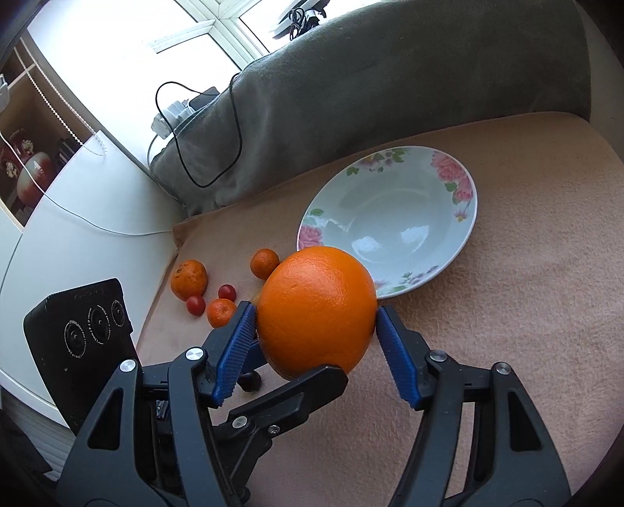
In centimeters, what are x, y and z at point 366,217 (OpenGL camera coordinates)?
(5.6, 3.1, -24.8)

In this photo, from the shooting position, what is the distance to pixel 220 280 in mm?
352

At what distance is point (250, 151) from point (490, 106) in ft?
1.12

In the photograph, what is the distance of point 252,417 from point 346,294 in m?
0.07

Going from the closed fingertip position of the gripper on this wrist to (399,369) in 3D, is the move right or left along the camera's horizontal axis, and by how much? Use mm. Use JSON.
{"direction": "right", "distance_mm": 32}

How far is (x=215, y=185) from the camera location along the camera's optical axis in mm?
446

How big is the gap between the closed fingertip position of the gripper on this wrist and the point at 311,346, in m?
0.03

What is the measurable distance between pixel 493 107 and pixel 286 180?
32.2 cm

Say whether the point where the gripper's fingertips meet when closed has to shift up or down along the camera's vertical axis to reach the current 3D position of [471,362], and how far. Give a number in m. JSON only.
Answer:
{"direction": "down", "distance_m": 0.039}

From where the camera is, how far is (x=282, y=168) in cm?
34.7

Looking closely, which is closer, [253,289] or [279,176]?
[253,289]

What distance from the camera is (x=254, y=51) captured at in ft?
2.57

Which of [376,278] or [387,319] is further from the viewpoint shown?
[376,278]

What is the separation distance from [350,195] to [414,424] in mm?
232

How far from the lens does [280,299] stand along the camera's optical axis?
0.10 metres

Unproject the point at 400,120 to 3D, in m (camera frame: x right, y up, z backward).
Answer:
(0.107, 0.154, -0.251)

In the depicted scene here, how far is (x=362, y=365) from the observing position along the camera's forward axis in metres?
0.16

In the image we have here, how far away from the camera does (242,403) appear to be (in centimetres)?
19.5

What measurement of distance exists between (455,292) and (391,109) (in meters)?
0.21

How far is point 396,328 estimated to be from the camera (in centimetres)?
9.2

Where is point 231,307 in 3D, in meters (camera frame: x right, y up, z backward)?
(-0.098, -0.073, -0.269)

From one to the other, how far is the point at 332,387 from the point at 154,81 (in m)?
0.81

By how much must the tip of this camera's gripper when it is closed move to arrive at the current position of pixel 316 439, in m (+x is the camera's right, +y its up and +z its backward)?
(0.001, -0.112, -0.011)

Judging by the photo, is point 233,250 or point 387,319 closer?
point 387,319

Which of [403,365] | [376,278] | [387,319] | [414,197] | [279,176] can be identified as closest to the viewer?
[403,365]

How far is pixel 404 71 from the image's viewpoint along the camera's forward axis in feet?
0.64

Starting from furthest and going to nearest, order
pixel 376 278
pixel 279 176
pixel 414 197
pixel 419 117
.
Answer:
pixel 279 176, pixel 419 117, pixel 414 197, pixel 376 278
